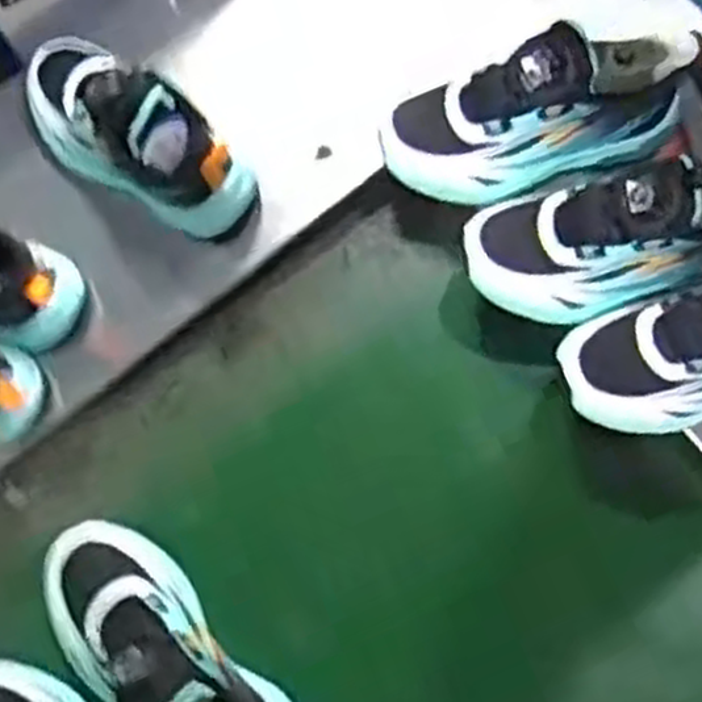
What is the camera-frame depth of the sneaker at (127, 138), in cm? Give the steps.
Opposite edges: (26, 72), (257, 200)
Real size across the line of sight ≈ 18.6 cm
Size in the image = √((257 - 26)² + (200 - 72)²) = 264 px
Focal length ≈ 1010 px
Depth = focal length · real size / size in the image = 1010 · 18.6 / 264 = 71.2 cm
